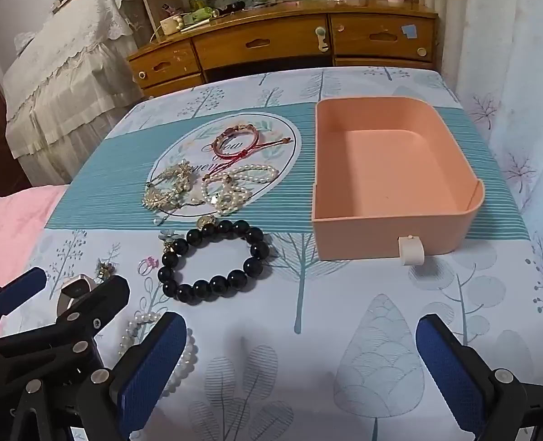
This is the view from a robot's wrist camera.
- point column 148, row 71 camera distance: 989 mm
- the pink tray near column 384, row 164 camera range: 265 mm
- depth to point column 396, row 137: 289 mm
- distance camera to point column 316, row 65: 855 mm
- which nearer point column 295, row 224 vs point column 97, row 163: point column 295, row 224
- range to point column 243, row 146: 337 mm
